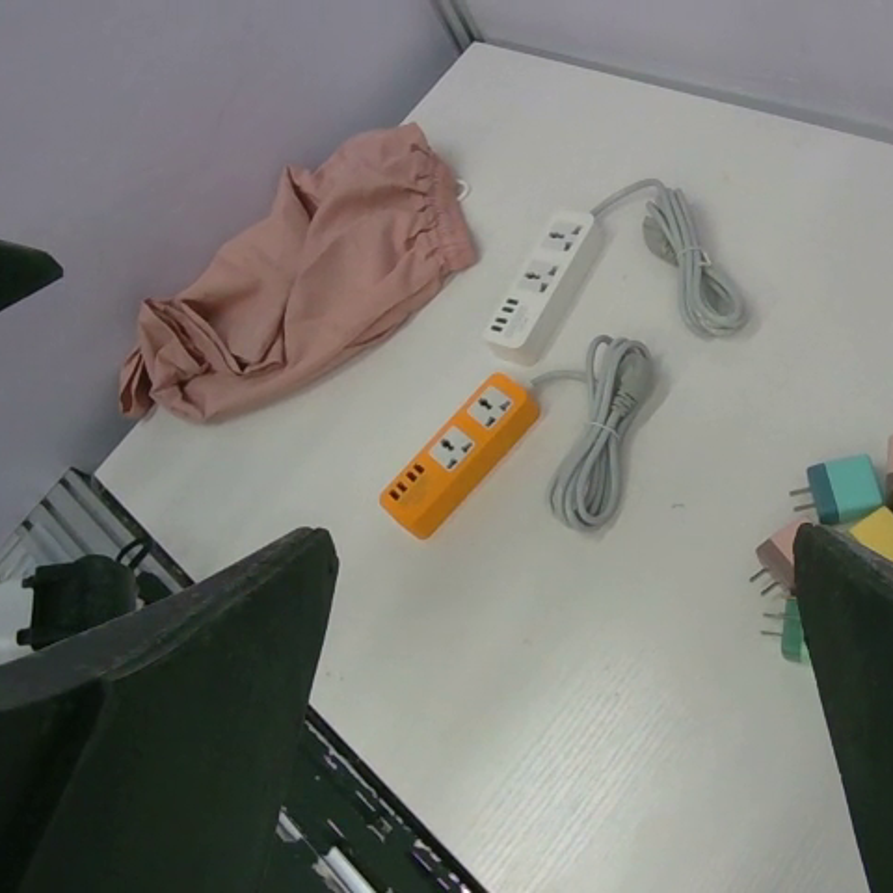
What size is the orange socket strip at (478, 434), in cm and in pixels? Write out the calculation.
Real size ≈ 15.9 cm
Edges: (397, 522), (523, 387)
Size in pixels = √((523 − 397)² + (522 − 387)²) = 185 px
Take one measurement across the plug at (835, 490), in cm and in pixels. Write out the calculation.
Real size ≈ 4.6 cm
Edges: (827, 461), (844, 522)
Size in pixels = √((844 − 827)² + (522 − 461)²) = 63 px
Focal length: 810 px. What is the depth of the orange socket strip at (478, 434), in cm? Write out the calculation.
Depth = focal length × real size ÷ size in pixels = 810 × 15.9 ÷ 185 = 69.6 cm
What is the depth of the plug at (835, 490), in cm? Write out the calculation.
Depth = focal length × real size ÷ size in pixels = 810 × 4.6 ÷ 63 = 59.1 cm
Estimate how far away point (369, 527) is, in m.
0.733
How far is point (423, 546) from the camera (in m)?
0.705
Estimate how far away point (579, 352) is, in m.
0.740
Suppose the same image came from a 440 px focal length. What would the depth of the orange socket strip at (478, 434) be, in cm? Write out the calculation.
Depth = focal length × real size ÷ size in pixels = 440 × 15.9 ÷ 185 = 37.8 cm
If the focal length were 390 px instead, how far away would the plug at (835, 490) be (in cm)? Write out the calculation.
Depth = focal length × real size ÷ size in pixels = 390 × 4.6 ÷ 63 = 28.5 cm
